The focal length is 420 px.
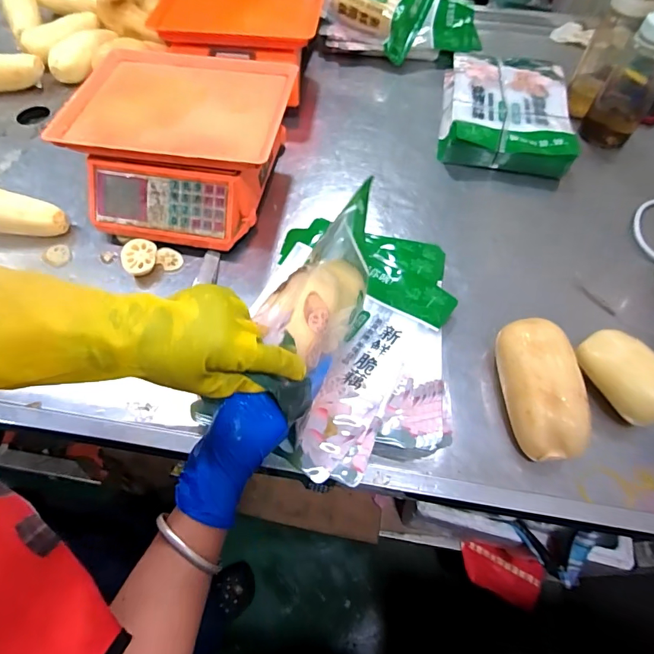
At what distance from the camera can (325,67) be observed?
87.9 centimetres

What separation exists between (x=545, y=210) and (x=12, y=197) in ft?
2.59

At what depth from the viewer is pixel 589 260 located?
1.998 feet

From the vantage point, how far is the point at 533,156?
66.9cm

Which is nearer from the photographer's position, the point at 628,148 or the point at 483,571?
the point at 628,148

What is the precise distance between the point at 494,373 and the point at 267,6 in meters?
0.75

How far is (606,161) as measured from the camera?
0.71 metres

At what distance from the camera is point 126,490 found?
3.243ft

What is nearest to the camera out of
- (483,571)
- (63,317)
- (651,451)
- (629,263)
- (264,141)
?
(63,317)

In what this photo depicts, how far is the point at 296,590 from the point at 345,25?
4.159 ft

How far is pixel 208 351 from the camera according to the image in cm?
29.6

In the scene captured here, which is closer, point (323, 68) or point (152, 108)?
point (152, 108)

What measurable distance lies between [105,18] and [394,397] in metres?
0.94

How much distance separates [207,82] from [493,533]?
2.822 ft

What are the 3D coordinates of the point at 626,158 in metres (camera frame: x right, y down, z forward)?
(0.510, -0.287, 0.723)

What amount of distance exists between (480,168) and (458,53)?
305 mm

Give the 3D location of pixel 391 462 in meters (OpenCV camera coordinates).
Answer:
(0.070, 0.147, 0.459)

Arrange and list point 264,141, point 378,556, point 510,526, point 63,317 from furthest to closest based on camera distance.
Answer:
1. point 378,556
2. point 510,526
3. point 264,141
4. point 63,317

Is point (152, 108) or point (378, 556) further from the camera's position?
point (378, 556)

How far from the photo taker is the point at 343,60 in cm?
87.4

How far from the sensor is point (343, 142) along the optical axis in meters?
0.74

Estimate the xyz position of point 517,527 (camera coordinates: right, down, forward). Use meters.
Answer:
(0.319, 0.336, 0.710)

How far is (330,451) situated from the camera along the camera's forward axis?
441 mm
